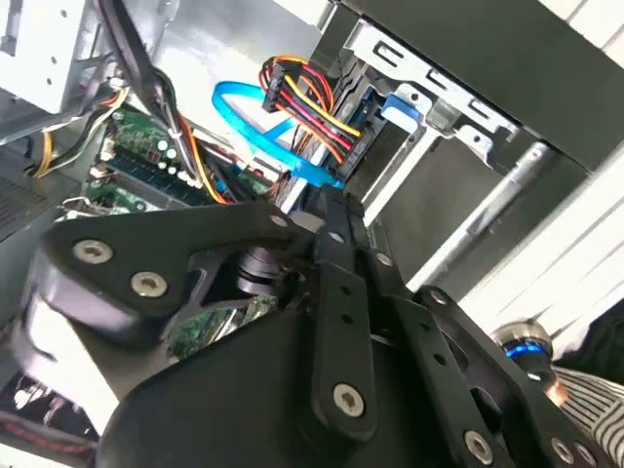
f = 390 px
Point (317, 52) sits 6in from the camera.
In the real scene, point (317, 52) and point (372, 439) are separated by 5in, point to point.
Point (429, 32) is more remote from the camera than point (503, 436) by 2in.
